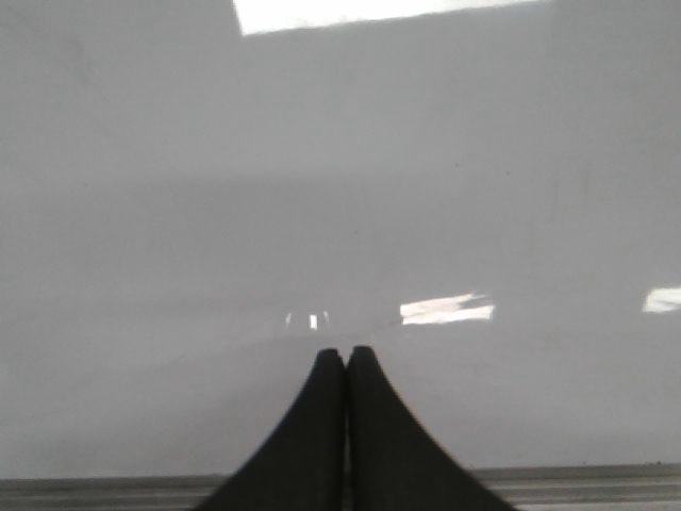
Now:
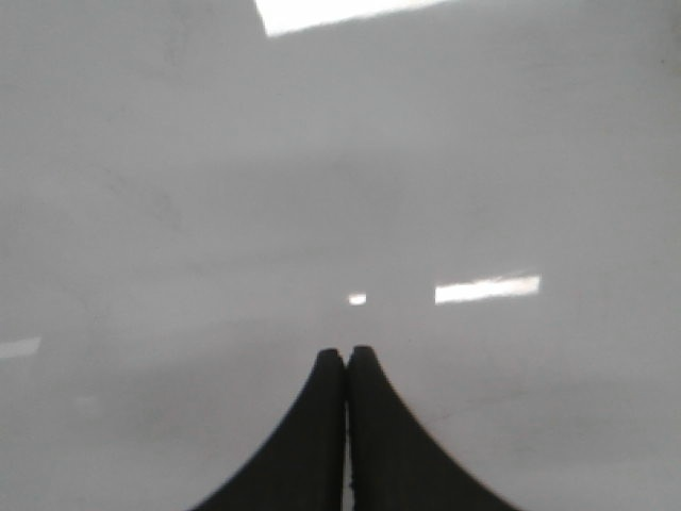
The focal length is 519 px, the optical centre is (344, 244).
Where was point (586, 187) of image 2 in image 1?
[565, 69]
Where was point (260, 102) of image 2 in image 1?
out of view
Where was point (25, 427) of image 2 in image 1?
out of view
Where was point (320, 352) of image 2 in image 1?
on the gripper
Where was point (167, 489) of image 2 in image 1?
[42, 403]
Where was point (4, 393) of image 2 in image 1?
out of view
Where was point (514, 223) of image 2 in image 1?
[482, 104]
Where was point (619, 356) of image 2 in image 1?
[592, 262]
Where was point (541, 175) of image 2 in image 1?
[515, 52]
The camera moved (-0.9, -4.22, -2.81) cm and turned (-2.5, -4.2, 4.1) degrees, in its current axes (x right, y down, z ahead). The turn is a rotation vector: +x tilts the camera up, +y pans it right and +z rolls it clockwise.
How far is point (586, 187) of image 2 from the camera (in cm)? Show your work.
In image 1: (565, 69)
Lens distortion: small
With the camera's turn undone = (565, 69) rotated by (2.5, 4.2, -4.1) degrees = (601, 19)
Shift in y = 19 − 187 = -168 px
Pixels from centre = 19 − 244 = -225 px
Depth = (focal length × move down − pixels from centre × move ahead) / shift = (519 × (-4.22) − (-225) × (-2.81)) / (-168) = (-2190.18 − 632.25) / (-168) = -2822.43 / (-168) = 16.8 cm
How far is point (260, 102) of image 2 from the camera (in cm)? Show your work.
In image 1: out of view, so can't triangulate
Depth by eye ≈ 18.3 cm
